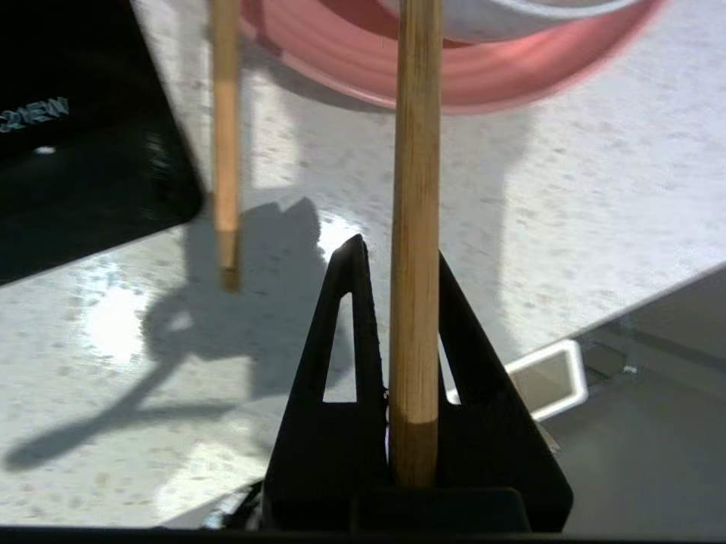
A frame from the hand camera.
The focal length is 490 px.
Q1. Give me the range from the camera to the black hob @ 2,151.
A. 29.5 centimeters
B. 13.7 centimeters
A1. B

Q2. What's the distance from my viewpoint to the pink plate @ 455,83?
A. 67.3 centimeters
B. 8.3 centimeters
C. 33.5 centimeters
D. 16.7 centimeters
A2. D

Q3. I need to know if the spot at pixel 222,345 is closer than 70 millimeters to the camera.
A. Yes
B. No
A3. B

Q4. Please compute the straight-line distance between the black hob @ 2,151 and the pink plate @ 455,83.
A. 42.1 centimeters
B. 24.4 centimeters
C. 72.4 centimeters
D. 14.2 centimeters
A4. D

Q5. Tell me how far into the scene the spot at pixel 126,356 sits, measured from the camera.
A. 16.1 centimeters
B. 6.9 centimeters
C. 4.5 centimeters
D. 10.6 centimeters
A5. A

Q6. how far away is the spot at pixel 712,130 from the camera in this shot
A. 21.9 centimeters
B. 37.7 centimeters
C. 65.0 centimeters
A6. A

